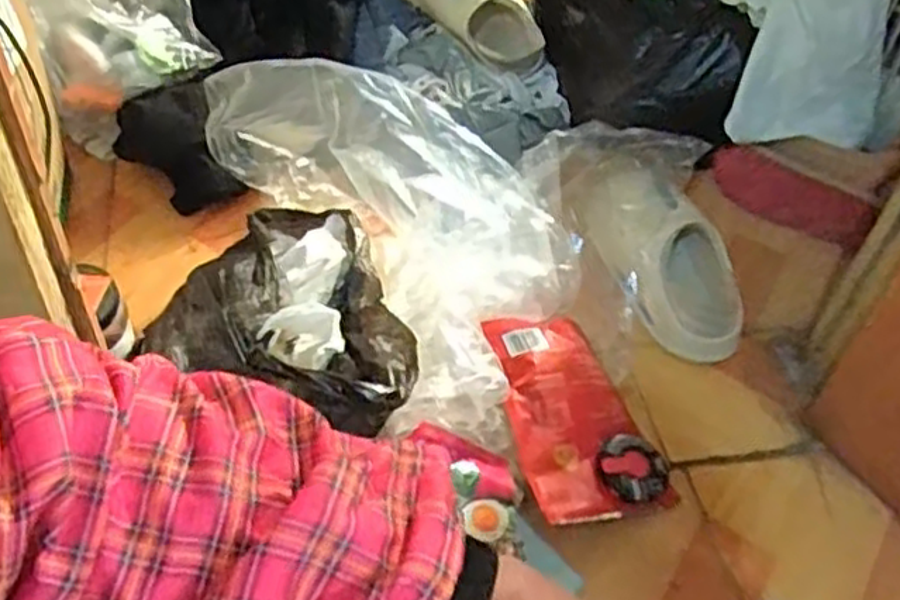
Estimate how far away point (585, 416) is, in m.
0.879
